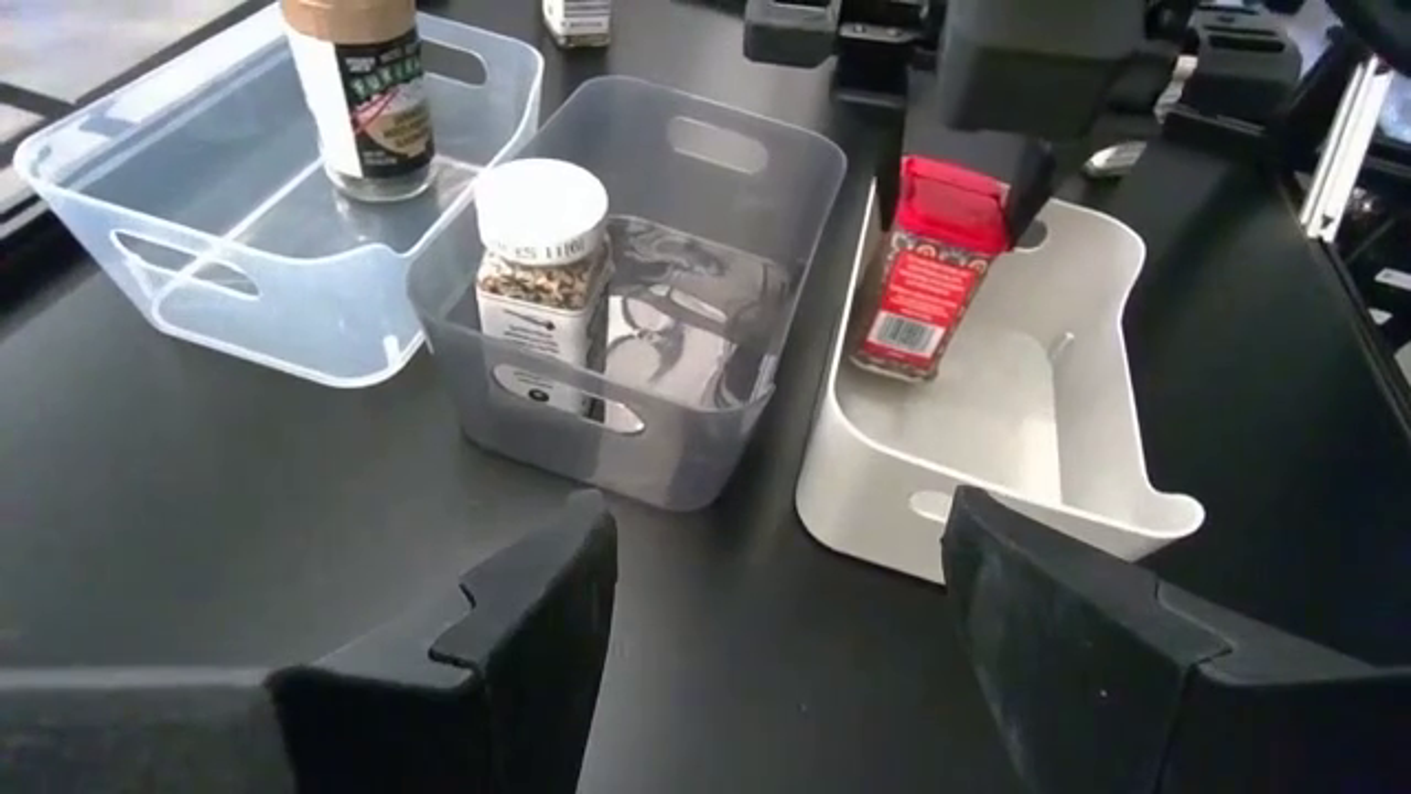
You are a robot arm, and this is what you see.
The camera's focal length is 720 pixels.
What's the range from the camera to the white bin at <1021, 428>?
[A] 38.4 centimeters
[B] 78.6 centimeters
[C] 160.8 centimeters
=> A
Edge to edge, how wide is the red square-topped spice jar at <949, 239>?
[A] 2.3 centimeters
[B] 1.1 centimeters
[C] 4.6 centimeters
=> C
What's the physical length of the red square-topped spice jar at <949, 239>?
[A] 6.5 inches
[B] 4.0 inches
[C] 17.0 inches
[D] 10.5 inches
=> B
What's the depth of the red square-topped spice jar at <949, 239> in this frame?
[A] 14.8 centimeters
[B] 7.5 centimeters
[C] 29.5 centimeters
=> C
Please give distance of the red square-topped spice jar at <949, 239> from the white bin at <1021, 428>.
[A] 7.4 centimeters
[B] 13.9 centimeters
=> B
